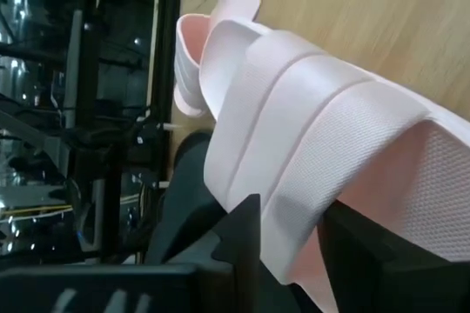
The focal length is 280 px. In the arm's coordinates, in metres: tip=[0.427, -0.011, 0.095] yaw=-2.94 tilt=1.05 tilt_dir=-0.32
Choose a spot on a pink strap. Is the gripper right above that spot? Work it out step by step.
Pink strap: at (303, 104)
Spot straight below the gripper: (292, 204)
Offset right in the picture ≈ 0.014 m
Offset up in the picture ≈ 0.035 m
Picture right, in the arm's axes = (cos(yaw), sin(yaw)) = (cos(-2.94), sin(-2.94)) = (-0.980, -0.200)
Picture up, in the arm's axes = (-sin(yaw), cos(yaw)) = (0.200, -0.980)
Move = offset right * picture right + offset up * picture up = 0.014 * (-0.980, -0.200) + 0.035 * (0.200, -0.980) = (-0.007, -0.037) m
New position = tip + move = (0.427, -0.011) + (-0.007, -0.037) = (0.420, -0.048) m
Distance to move = sqrt((-0.007)^2 + (-0.037)^2) = 0.038 m
Lined up (within 0.02 m)? 0.038 >= 0.02, so no
